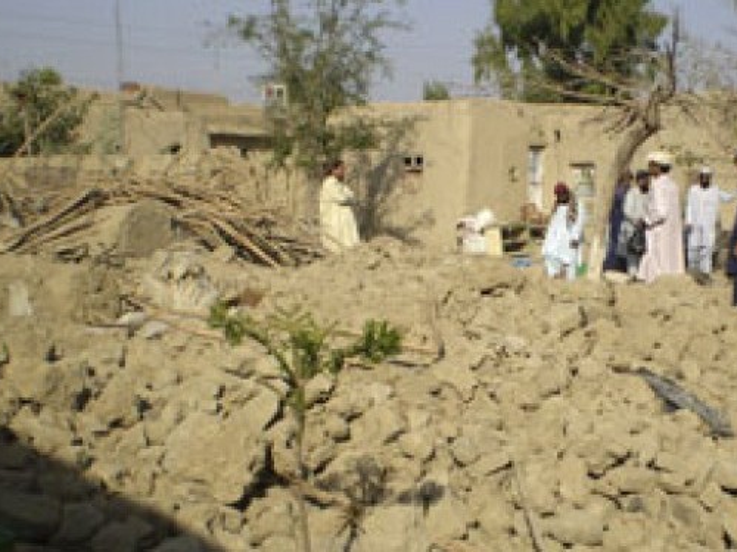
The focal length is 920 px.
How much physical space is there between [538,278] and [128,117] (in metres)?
10.9

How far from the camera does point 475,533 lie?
137 inches

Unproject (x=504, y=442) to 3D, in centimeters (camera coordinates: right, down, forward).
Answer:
(59, 73, 396)

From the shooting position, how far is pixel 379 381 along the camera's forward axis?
171 inches

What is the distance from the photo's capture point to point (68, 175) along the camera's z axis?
9054mm

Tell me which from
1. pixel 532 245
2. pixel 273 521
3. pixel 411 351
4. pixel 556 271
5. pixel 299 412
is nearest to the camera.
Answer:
pixel 299 412

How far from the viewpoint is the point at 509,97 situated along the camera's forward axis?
1565 cm

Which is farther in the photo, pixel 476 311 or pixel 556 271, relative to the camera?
pixel 556 271

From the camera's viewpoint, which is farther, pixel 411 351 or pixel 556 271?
pixel 556 271

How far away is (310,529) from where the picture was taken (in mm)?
3383

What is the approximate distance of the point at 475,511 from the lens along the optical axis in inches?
140

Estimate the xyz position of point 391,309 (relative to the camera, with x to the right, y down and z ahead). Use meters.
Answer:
(0.13, 0.20, 5.30)

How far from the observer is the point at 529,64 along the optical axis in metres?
23.8

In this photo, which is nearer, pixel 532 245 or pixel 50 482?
pixel 50 482

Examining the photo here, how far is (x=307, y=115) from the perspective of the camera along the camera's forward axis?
488 inches

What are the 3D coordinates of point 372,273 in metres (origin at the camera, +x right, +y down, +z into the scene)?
(0.03, -0.02, 6.53)

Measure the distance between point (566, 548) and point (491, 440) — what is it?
0.62 metres

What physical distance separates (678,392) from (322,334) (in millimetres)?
2599

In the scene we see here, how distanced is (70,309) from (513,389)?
8.13 ft

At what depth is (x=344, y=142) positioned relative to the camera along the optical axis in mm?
12519

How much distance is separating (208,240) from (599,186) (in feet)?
29.6

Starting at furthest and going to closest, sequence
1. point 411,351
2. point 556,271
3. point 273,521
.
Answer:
point 556,271 → point 411,351 → point 273,521

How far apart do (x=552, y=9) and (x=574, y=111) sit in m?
10.0
